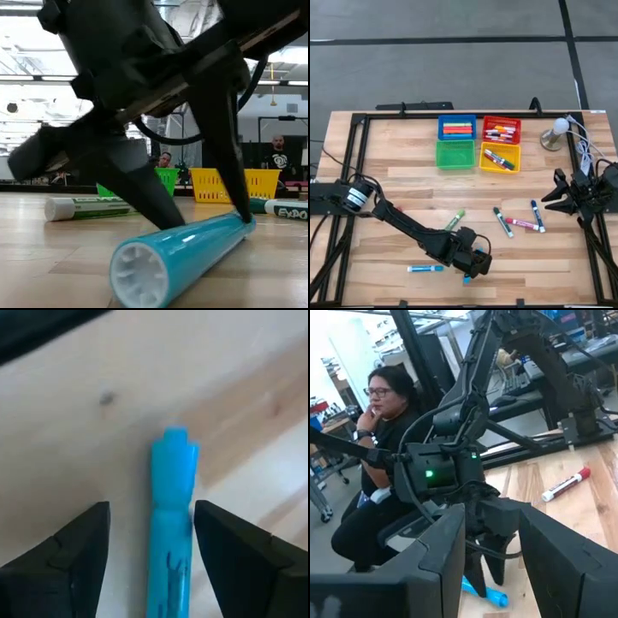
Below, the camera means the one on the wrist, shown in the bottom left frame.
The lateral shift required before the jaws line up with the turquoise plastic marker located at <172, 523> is 0.5 centimeters right.
